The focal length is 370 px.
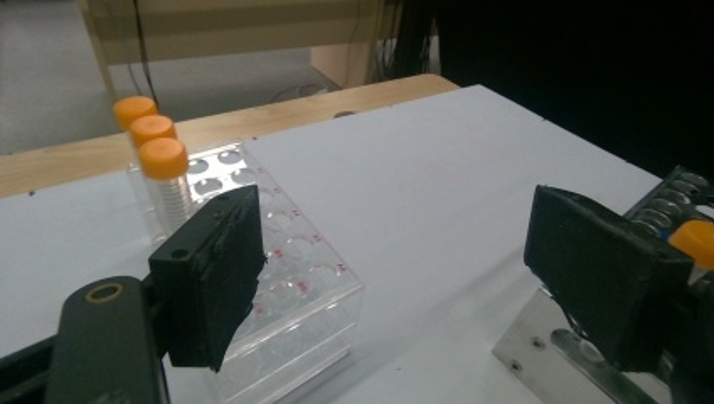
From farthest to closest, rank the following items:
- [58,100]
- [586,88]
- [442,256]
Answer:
1. [58,100]
2. [586,88]
3. [442,256]

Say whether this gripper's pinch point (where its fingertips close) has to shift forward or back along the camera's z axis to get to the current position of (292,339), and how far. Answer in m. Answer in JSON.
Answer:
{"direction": "forward", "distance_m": 0.076}

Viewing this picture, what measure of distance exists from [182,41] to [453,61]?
1.033 metres

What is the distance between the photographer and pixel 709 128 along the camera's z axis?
2.596ft

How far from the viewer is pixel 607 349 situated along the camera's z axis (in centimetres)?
7.4

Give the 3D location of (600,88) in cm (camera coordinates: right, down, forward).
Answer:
(65.3, -30.4, 97.1)

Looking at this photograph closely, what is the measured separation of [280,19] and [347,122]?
4.094ft

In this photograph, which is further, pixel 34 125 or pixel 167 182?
pixel 34 125

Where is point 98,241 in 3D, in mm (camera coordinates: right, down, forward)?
(-196, 30, 275)

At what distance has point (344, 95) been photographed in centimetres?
56.2

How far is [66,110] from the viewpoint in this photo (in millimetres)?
1653

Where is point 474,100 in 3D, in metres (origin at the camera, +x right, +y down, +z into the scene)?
(0.179, -0.156, 0.557)

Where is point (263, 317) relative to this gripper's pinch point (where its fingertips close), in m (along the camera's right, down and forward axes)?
(-0.053, 0.047, 0.057)

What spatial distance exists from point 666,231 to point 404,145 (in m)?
0.256

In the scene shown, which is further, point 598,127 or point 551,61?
point 551,61

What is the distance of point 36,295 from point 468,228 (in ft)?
1.086

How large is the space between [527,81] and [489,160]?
2.944ft

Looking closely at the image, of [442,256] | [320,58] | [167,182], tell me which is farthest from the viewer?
[320,58]

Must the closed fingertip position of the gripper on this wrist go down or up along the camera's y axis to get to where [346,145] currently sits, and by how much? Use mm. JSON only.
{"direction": "up", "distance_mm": 72}

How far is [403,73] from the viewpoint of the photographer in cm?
153.0

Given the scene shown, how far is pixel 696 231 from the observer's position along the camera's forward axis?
162 mm

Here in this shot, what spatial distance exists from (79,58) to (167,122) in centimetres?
252.5

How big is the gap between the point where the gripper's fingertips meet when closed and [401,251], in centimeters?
19.7

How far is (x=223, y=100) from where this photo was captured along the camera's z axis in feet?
6.066

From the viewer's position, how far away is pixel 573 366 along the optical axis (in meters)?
0.200

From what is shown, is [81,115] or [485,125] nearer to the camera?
[485,125]

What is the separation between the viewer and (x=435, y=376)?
0.752 ft
